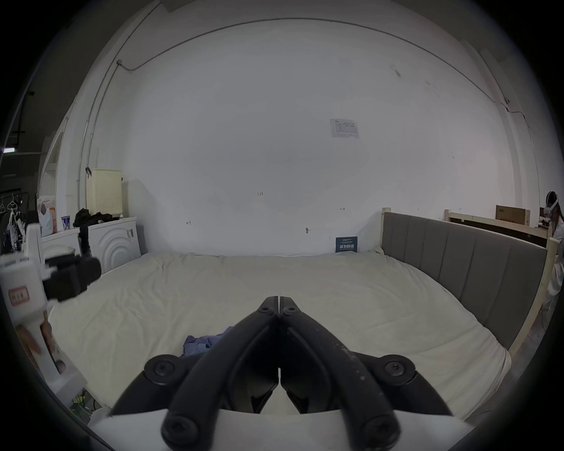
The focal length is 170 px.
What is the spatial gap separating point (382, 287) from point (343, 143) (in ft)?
3.372

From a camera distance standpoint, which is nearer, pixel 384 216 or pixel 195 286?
pixel 195 286

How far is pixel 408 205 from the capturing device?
1.149 meters

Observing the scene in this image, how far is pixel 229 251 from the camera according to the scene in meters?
1.282

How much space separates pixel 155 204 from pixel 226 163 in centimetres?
81.8

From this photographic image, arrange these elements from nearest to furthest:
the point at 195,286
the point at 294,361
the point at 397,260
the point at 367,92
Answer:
the point at 294,361 → the point at 195,286 → the point at 397,260 → the point at 367,92

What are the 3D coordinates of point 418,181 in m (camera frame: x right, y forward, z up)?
(1.191, 1.110, 0.392)

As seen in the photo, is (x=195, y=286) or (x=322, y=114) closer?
(x=195, y=286)

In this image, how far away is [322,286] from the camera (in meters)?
0.720

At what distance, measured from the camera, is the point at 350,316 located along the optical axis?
48.8 cm

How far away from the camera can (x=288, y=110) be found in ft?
3.602

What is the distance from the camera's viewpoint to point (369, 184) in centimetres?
115.1

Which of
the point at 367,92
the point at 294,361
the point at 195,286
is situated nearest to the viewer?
the point at 294,361

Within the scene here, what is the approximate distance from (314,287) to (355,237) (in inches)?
26.59

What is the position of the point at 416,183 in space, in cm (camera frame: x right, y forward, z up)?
(117.0, 111.4, 36.7)

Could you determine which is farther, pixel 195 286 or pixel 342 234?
pixel 342 234

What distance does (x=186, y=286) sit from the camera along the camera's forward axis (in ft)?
2.308

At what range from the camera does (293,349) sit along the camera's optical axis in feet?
0.229

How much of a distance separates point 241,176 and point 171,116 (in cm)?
102.0

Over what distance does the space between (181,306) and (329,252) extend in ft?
3.423

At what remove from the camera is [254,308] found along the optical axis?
57.8 cm

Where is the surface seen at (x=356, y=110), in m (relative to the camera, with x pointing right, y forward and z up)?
(0.602, 1.061, 0.939)

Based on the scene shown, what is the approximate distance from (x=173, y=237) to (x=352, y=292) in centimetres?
145.4
